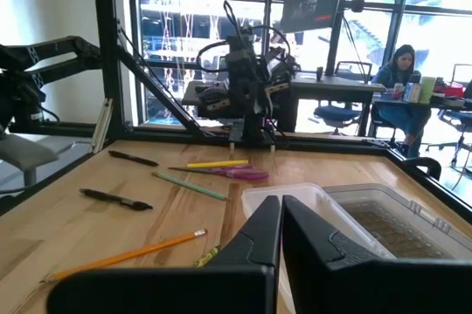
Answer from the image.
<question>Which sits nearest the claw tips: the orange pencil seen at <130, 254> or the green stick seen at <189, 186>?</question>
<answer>Should be the orange pencil.</answer>
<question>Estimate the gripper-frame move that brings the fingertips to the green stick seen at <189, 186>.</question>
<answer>Move the gripper 0.129 m left, 0.176 m down and 0.372 m forward.</answer>
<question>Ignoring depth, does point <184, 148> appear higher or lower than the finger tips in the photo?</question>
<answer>In the photo, point <184, 148> appears higher than the finger tips.</answer>
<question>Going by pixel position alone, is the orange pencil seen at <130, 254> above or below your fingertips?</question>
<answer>The orange pencil seen at <130, 254> appears below the fingertips in the photo.</answer>
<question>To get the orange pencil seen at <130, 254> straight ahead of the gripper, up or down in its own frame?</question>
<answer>Shift down.</answer>
